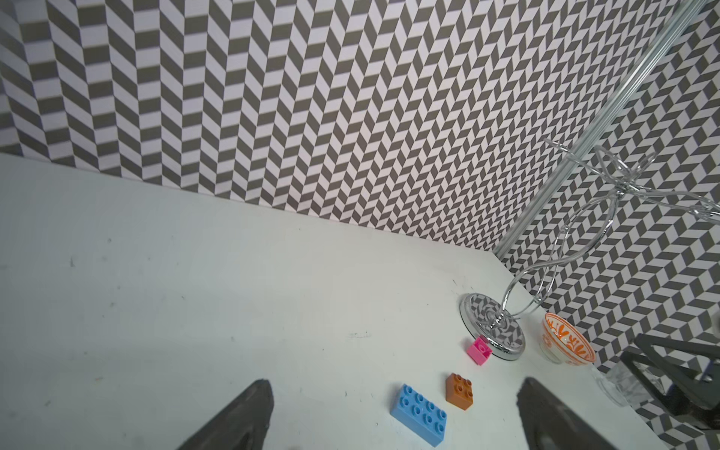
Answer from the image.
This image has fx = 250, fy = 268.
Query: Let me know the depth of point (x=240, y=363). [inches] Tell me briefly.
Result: About 10.8 inches from the camera.
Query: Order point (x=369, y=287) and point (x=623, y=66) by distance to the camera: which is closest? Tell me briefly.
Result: The closer one is point (x=369, y=287).
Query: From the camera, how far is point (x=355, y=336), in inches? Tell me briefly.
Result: The camera is 14.5 inches from point (x=355, y=336).
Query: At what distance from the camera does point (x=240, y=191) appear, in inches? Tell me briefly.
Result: Roughly 19.0 inches.
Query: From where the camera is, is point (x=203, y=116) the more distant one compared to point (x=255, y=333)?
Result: Yep.
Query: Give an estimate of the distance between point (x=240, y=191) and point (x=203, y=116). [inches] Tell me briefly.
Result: Roughly 5.1 inches.
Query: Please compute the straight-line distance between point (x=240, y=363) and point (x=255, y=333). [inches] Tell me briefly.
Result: Estimated: 1.4 inches.
